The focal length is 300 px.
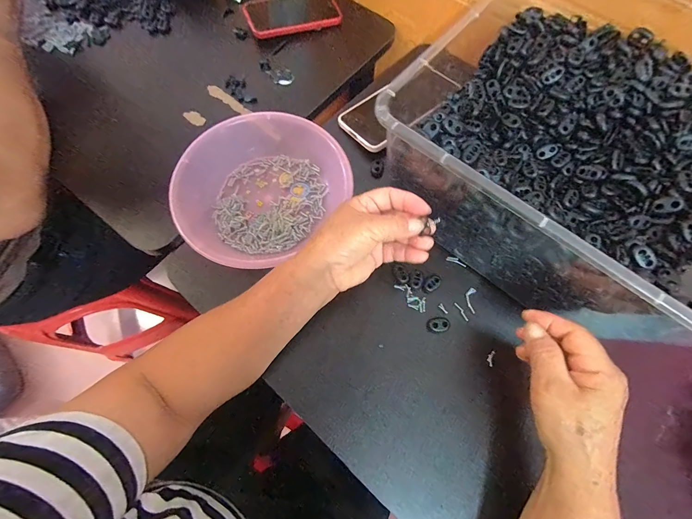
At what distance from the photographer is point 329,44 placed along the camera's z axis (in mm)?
466

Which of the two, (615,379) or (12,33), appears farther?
(12,33)

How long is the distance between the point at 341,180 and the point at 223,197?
14.2 cm

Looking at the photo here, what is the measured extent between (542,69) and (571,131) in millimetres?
74

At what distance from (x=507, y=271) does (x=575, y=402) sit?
12.0cm

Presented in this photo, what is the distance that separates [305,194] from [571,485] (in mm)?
347

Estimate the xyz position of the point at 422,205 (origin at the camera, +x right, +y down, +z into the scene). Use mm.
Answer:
(68, -48, 267)

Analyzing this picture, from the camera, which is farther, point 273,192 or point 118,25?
point 118,25

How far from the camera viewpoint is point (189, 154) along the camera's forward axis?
33.2cm

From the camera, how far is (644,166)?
0.938 feet

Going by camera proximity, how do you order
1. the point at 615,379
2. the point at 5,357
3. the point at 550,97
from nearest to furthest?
the point at 615,379
the point at 550,97
the point at 5,357

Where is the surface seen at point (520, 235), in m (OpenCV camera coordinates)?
(0.145, -0.020, 0.248)

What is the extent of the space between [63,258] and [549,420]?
67.1cm

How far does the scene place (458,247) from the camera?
0.319 m

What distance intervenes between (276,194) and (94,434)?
0.264m

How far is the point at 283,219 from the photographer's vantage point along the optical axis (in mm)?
344

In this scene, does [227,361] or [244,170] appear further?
[244,170]

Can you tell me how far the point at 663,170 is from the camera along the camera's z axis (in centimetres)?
28.0

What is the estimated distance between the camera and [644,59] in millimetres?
294

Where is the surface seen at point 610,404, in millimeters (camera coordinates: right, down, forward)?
(181, 99, 204)

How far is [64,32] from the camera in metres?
0.423

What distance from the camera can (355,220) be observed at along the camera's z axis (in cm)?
25.2

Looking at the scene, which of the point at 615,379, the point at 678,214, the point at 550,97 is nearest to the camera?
the point at 615,379
